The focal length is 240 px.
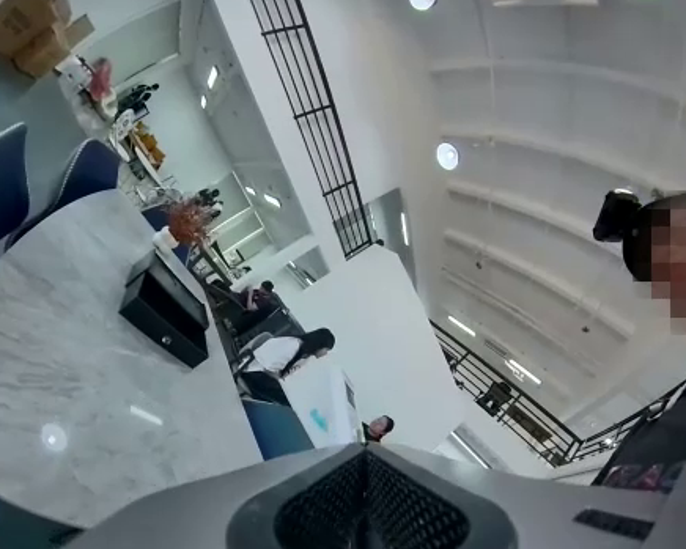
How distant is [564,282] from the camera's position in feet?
12.476

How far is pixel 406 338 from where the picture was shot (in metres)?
3.448

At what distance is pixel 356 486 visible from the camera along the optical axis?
76mm

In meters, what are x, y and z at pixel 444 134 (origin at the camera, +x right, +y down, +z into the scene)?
(2.096, -3.104, 4.720)

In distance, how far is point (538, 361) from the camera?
4.926 meters

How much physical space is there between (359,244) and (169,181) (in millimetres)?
4563

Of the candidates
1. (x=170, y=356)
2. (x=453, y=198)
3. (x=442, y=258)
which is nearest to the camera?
(x=170, y=356)

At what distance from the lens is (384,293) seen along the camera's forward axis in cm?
409.0

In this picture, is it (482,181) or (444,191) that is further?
(444,191)

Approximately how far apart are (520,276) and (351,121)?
480.1 cm

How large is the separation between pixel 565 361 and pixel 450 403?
4.146 metres

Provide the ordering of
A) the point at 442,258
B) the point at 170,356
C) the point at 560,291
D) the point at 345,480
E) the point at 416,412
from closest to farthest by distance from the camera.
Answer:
the point at 345,480 → the point at 170,356 → the point at 416,412 → the point at 560,291 → the point at 442,258

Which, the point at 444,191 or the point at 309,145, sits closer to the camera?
the point at 309,145

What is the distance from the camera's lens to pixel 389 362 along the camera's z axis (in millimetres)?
3194

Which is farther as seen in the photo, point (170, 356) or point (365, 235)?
point (365, 235)

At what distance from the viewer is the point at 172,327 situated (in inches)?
18.60

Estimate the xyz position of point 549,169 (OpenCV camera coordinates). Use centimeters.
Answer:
(346.5, -201.5, 325.9)

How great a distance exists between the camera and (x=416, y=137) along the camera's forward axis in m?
4.749

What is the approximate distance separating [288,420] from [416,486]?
3.029 feet

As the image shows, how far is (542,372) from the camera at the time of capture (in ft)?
15.824

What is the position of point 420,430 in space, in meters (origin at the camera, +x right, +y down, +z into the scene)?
(1.003, 1.982, 2.534)

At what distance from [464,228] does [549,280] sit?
2351mm

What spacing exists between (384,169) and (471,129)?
6.253ft
